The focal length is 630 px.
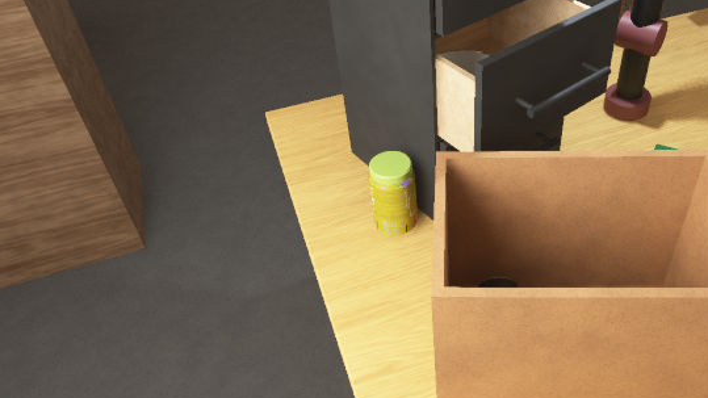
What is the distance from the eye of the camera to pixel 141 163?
2.363 meters

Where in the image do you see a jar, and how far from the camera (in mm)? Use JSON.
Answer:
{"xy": [393, 192], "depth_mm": 848}

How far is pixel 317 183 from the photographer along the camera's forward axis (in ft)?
3.331

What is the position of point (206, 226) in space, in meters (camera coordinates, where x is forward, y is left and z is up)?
(2.083, 0.460, -0.086)

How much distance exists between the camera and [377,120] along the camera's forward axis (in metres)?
0.925

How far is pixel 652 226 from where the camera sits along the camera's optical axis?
717 mm

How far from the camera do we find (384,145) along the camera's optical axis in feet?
3.100

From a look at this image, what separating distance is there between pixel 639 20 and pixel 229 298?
1.334 metres

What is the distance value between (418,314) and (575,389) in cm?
23.3

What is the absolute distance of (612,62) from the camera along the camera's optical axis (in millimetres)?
1178

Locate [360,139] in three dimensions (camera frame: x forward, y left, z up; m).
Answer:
(1.009, -0.011, 0.094)

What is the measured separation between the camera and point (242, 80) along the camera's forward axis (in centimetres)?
270.7

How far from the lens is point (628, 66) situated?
99.0 cm
